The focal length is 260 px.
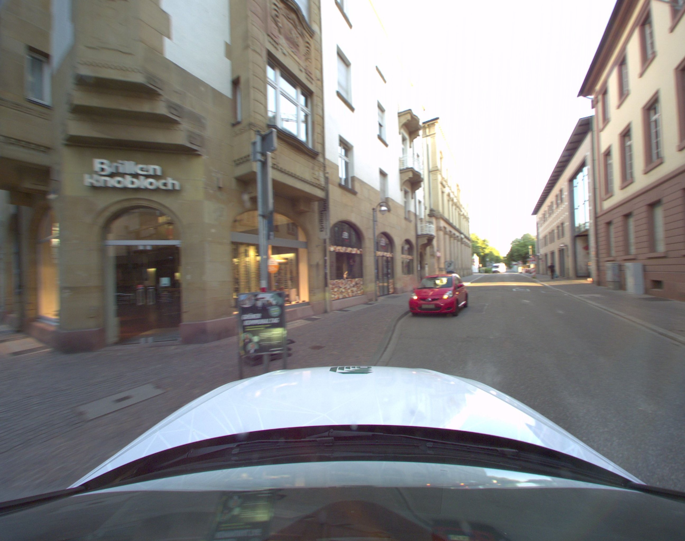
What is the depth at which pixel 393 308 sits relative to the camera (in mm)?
10439

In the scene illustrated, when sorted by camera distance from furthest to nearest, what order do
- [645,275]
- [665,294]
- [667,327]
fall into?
[645,275] → [665,294] → [667,327]

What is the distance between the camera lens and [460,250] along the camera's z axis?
39.2 m

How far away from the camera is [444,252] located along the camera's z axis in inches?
1221

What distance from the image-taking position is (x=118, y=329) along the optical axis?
237 inches

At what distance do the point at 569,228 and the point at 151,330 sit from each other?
33545 millimetres

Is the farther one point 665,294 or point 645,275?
point 645,275

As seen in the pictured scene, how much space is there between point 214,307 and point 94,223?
291 cm

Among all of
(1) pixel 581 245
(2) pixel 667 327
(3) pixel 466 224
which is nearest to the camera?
(2) pixel 667 327

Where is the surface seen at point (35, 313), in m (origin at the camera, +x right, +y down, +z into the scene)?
(-8.82, 1.25, 7.25)

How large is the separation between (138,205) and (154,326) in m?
4.01

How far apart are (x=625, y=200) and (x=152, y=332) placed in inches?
841

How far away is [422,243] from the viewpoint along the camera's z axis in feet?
65.9

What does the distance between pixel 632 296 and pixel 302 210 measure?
585 inches

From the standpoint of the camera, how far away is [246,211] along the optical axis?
681cm

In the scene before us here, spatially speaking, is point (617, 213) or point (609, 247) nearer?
point (617, 213)

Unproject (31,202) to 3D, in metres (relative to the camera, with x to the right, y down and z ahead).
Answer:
(-8.18, -1.70, 6.63)

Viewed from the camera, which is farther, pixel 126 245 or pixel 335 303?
pixel 335 303

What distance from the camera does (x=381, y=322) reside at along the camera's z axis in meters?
7.58

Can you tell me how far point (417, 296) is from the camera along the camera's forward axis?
29.6 ft

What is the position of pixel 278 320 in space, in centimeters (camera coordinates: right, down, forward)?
(-103, 77, 385)

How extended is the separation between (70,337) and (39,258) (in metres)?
4.27

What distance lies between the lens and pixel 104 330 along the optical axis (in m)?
5.38
